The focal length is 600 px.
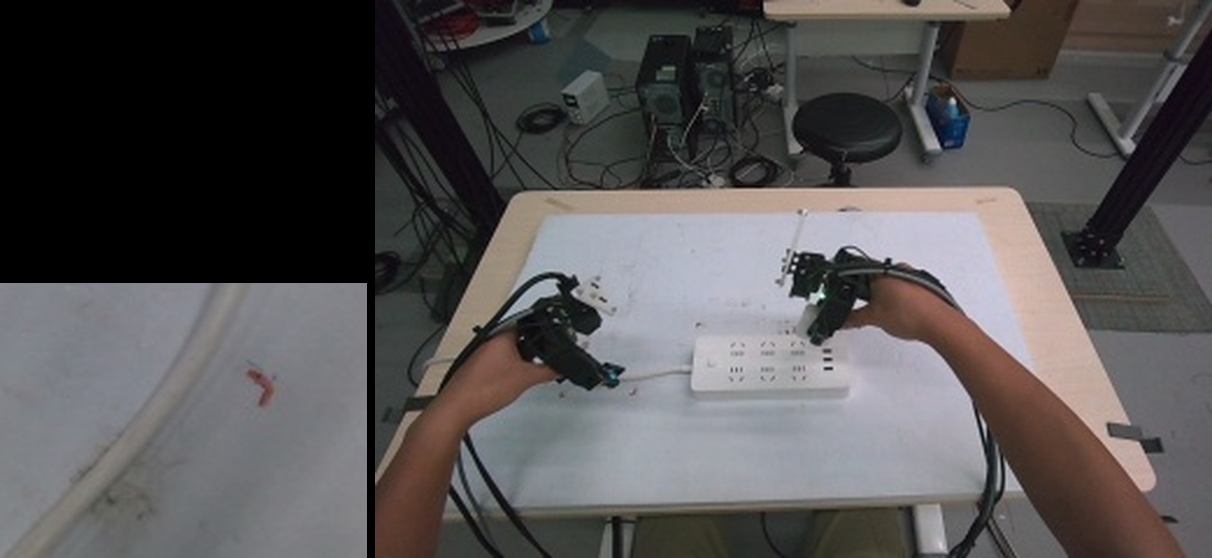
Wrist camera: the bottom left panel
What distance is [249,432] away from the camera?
179 millimetres

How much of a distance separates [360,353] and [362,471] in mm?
34

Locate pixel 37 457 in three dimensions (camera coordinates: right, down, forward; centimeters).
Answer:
(-4.5, 1.1, 18.0)

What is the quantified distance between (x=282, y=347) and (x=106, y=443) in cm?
6.0

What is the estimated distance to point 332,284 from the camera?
0.18 meters

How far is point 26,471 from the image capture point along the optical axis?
18.0cm

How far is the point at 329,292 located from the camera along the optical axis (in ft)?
0.58

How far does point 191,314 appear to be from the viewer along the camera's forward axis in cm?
17.9

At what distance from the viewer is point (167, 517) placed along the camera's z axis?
18.0 cm

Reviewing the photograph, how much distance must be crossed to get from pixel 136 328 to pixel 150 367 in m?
0.01

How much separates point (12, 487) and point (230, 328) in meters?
0.08

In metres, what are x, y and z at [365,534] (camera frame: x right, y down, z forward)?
(0.051, 0.032, 0.179)

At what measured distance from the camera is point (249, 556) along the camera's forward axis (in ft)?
0.59

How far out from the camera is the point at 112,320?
0.588 ft

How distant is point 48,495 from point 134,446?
0.099 feet

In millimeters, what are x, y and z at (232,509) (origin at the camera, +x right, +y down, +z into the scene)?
(14, 26, 179)

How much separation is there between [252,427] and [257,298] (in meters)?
0.04

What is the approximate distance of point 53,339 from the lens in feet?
0.59
